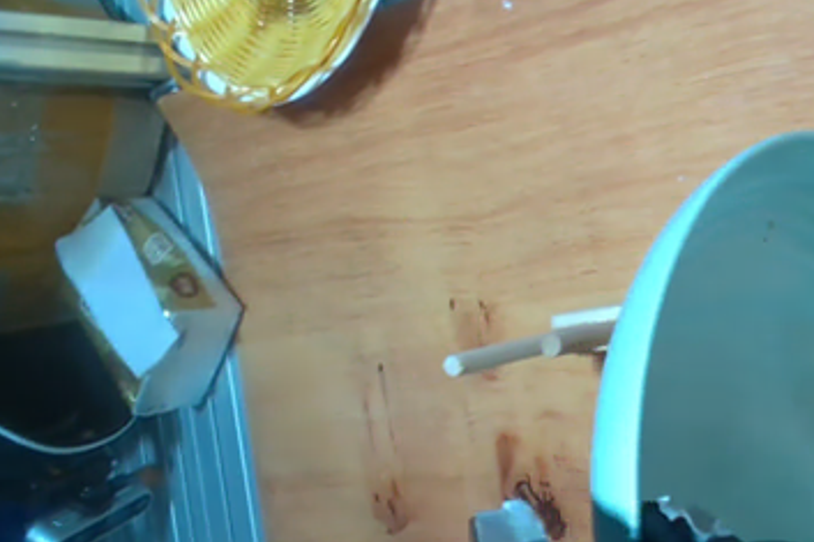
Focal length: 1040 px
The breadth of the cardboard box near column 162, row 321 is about 8.6 cm.
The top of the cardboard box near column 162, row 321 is 6.8 cm above the table.
